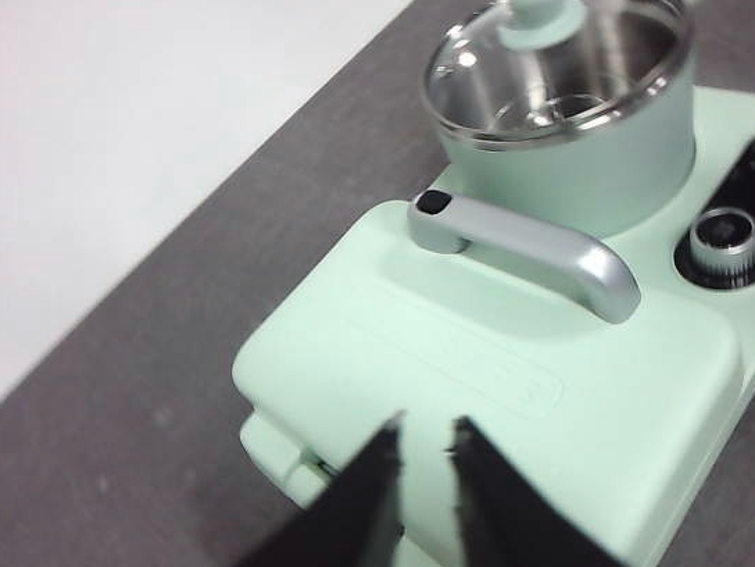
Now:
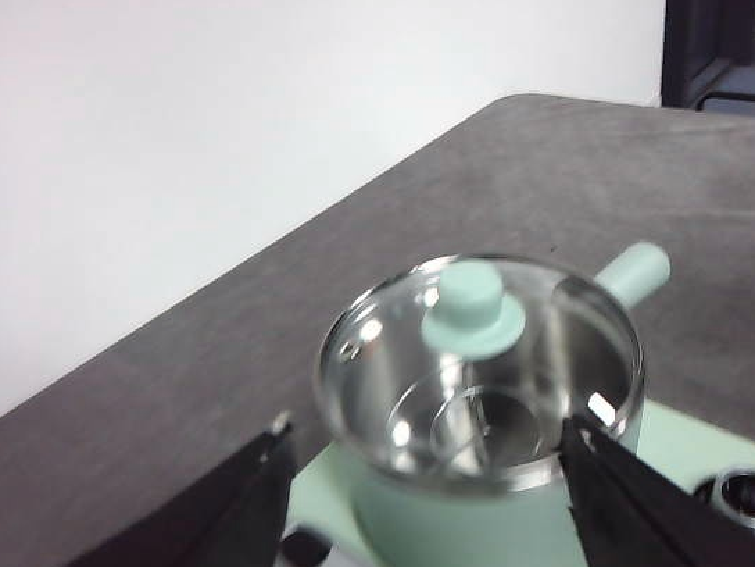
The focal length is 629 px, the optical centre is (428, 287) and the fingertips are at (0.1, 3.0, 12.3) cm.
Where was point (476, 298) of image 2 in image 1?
out of view
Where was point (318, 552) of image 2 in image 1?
[444, 199]
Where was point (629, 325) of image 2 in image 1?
[674, 3]
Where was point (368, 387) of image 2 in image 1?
[469, 105]
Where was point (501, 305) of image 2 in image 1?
[564, 1]
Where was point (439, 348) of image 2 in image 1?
[519, 58]
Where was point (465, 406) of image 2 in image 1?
[548, 113]
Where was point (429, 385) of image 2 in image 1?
[519, 105]
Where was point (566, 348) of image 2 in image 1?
[624, 49]
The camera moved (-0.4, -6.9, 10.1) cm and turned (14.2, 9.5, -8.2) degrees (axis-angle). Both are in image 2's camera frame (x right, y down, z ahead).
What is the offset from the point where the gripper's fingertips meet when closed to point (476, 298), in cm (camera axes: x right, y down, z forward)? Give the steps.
Same point in image 1: out of view, so can't triangulate
Estimated depth ≈ 28.1 cm
Right of the camera = (x - centre x) · depth / focal length = (476 - 428) · 28.1 / 629 = 2.1 cm
Down from the camera = (y - centre y) · depth / focal length = (298 - 287) · 28.1 / 629 = 0.5 cm
Offset = (right, down, depth) - fingertips = (2.1, 0.5, 28.1) - (0.1, 3.0, 12.3) = (2.0, -2.5, 15.8) cm
Would the fingertips close on that exact spot? no
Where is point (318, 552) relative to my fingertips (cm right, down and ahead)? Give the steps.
Same point in image 1: (444, 199)
Lens distortion: small
Corrected for the turn = (444, 199) rotated by (-14.2, -9.5, 8.2) degrees = (340, 351)
Shift in y = 351 - 552 = -201 px
Pixels from centre = 351 - 287 = 64 px
Depth = (focal length · move down - pixels from centre · move ahead) / shift = (629 · (-6.9) - 64 · 10.1) / (-201) = (-4340.1 - 646.4) / (-201) = -4986.5 / (-201) = 24.8 cm
Right of the camera = (x - centre x) · depth / focal length = (318 - 428) · 24.8 / 629 = -4.3 cm
Down from the camera = (y - centre y) · depth / focal length = (552 - 287) · 24.8 / 629 = 10.4 cm
Offset = (right, down, depth) - fingertips = (-4.3, 10.4, 24.8) - (0.1, 3.0, 12.3) = (-4.4, 7.4, 12.5) cm
Would the fingertips close on that exact spot? no
